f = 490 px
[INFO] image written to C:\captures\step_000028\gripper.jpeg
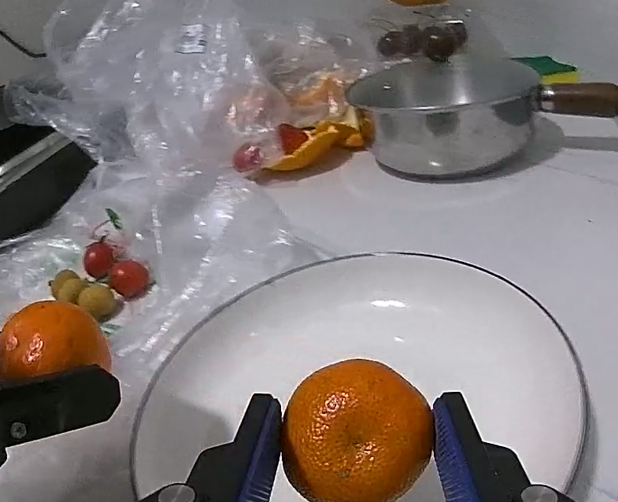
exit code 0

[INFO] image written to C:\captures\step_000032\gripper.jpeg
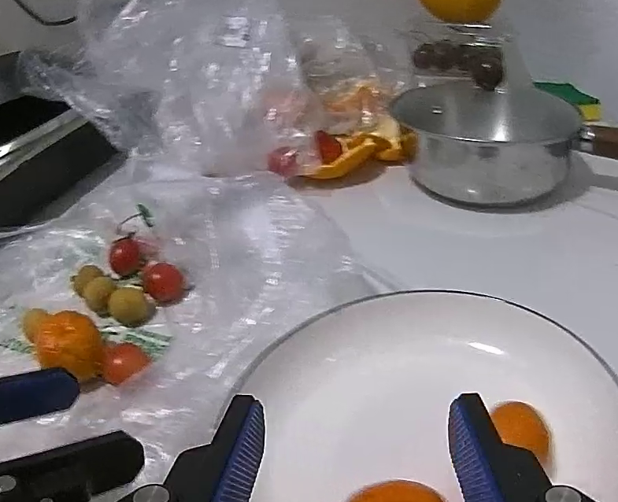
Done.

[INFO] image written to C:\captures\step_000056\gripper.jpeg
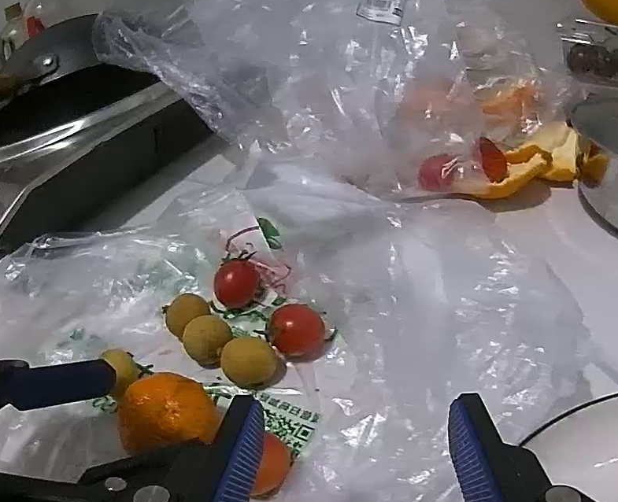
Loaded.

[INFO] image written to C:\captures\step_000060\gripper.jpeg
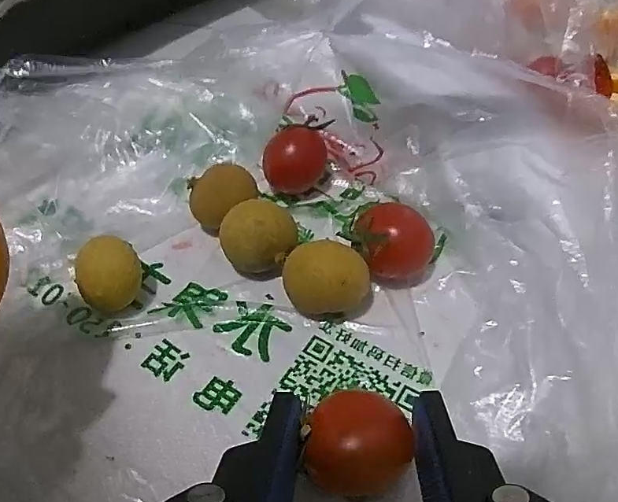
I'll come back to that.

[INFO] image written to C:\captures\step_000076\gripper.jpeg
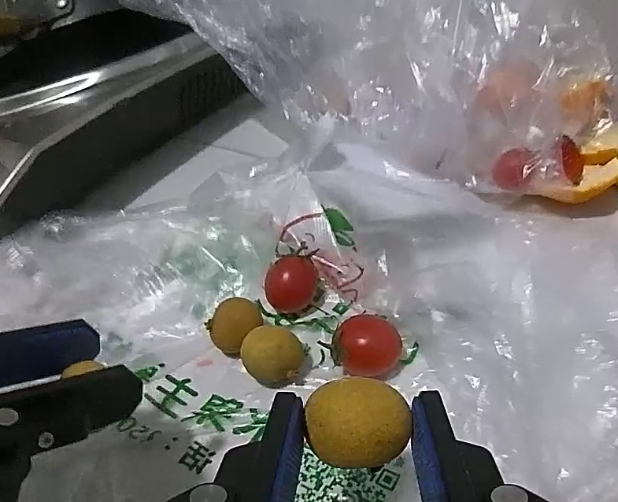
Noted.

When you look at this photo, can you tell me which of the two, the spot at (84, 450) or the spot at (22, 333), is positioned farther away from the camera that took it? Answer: the spot at (84, 450)
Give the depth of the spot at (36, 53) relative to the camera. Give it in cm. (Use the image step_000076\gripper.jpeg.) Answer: approximately 38.3 cm
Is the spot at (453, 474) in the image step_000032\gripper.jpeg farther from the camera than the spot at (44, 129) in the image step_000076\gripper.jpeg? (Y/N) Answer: N
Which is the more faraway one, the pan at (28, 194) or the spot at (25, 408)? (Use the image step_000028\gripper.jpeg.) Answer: the pan at (28, 194)
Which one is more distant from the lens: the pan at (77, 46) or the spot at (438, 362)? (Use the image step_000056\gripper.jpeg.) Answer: the pan at (77, 46)
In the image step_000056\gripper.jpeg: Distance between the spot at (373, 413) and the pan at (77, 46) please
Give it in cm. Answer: approximately 51.3 cm
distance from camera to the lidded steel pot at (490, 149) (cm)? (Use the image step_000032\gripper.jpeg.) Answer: approximately 32.7 cm
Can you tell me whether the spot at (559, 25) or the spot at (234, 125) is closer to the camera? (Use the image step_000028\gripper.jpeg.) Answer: the spot at (234, 125)
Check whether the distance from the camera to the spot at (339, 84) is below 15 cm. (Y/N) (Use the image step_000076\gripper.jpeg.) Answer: N
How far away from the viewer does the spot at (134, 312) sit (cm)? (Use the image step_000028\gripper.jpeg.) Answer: approximately 31.7 cm
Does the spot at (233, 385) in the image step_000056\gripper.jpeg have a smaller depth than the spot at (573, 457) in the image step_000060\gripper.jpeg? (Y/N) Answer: N
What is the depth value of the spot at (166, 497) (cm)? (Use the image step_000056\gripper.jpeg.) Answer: approximately 7.2 cm
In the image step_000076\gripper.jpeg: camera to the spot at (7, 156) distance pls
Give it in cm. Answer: approximately 26.7 cm
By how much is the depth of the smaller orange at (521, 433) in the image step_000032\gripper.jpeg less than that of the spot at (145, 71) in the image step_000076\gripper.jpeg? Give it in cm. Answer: 18.7 cm
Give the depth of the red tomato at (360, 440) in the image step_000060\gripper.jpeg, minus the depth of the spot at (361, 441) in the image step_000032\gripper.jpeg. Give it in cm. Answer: -10.4 cm
